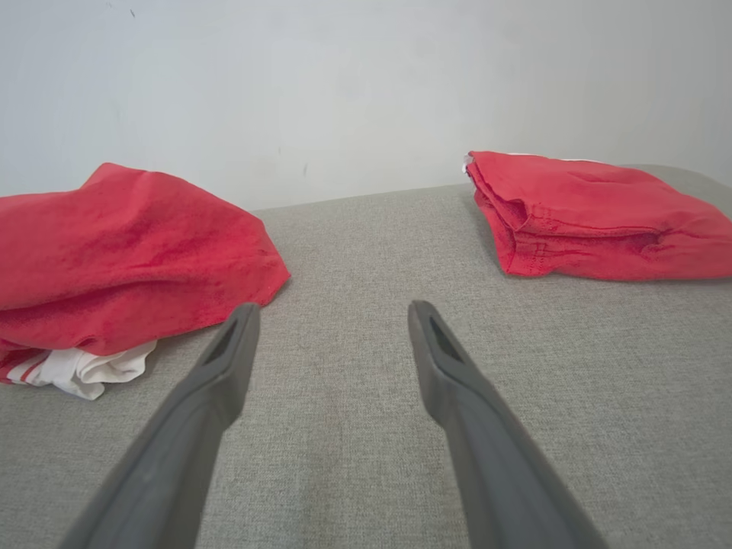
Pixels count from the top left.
**Tell me the distance from the viewpoint to point [605, 63].**
About 0.531 metres from the camera.

**From where the camera sits, does point [674, 53] lie nearer than point [389, 239]?**
no

**Need to know the nearer one: point [436, 351] or point [537, 348].**
That would be point [436, 351].

**Estimate the camera's range to point [117, 189].**
Close to 0.221 metres.

**what is distance between point [117, 189] and point [674, 53]**
I'd say 0.686 metres.

**How much distance separates the camera from point [538, 378]?**
It's roughly 0.193 metres from the lens.

